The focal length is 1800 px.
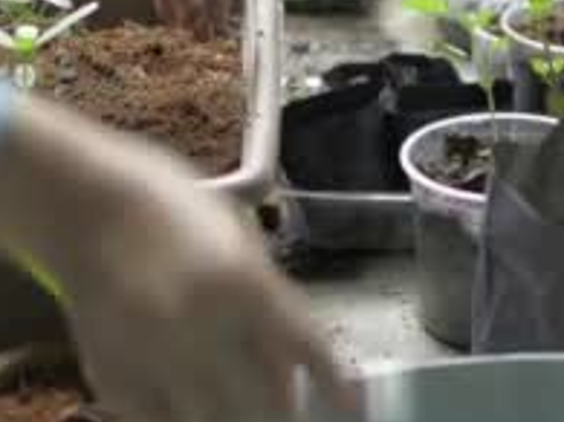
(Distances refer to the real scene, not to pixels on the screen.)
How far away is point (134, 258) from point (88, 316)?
0.04m

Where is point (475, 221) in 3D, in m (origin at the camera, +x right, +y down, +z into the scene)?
(0.16, 0.01, 1.46)

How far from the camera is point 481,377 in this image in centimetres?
96

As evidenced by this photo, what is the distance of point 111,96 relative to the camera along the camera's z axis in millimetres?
1421

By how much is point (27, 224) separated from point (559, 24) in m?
1.10

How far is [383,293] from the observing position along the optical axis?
163 cm

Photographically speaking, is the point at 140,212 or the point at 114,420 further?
the point at 114,420

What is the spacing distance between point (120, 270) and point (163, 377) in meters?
0.04

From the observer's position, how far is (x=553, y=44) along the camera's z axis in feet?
5.57

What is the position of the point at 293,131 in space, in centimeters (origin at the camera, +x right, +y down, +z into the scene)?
(1, -7, 162)

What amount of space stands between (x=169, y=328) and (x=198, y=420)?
5cm

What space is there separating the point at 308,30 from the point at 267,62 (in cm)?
71

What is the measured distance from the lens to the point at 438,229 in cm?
149

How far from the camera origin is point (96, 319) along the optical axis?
0.71m

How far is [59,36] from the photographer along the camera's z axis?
1.49m

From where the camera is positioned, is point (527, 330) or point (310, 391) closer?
point (310, 391)

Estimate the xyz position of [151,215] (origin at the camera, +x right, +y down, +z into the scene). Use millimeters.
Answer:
(-49, 2, 694)

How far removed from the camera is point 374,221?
1652 mm

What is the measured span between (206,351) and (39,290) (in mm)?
689
